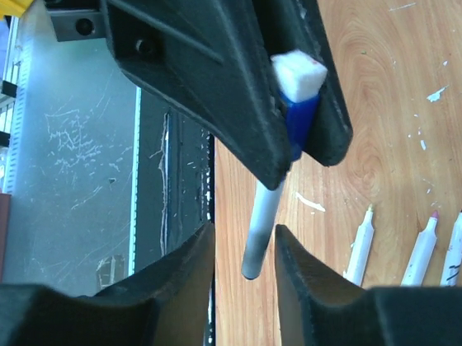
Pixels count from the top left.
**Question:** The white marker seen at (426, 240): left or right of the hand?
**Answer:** right

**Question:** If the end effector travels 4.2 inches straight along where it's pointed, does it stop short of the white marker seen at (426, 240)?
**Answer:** No.

